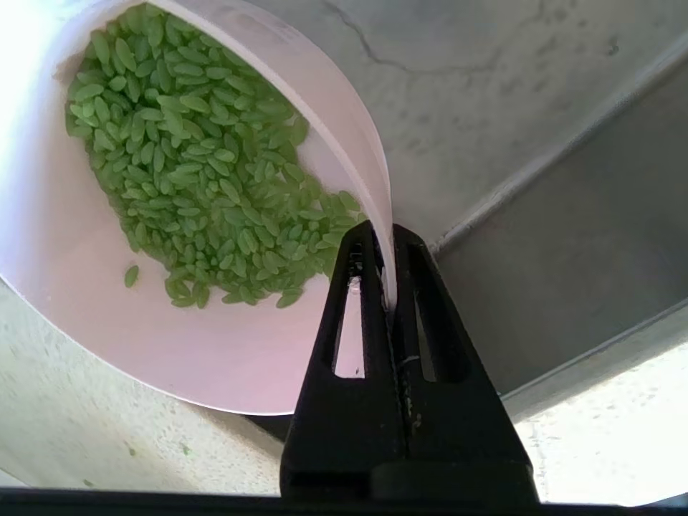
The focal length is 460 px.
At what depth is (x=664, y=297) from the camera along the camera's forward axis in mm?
230

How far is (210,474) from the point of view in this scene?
1.078ft

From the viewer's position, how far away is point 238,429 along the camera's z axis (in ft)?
0.959

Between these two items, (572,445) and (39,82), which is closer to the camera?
(39,82)

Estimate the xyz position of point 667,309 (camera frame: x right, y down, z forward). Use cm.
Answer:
(15.9, 2.5, 22.6)

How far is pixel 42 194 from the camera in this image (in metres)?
0.171

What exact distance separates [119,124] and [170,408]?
201 mm

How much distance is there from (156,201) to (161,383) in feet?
0.233

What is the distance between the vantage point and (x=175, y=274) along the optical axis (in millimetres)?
195

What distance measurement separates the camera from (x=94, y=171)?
0.182 metres

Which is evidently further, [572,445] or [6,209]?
[572,445]

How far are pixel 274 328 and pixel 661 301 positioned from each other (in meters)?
0.192

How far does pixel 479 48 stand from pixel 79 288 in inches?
10.18

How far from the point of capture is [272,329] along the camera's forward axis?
187mm

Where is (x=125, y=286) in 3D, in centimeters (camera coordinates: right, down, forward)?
(-9.0, 1.2, 19.1)

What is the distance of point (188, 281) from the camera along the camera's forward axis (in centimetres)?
19.7

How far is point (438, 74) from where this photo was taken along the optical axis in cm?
30.0

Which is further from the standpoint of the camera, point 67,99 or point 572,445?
point 572,445

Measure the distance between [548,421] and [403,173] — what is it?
0.615 ft

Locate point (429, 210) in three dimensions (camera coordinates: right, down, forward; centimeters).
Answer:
(6.6, -3.6, 35.5)
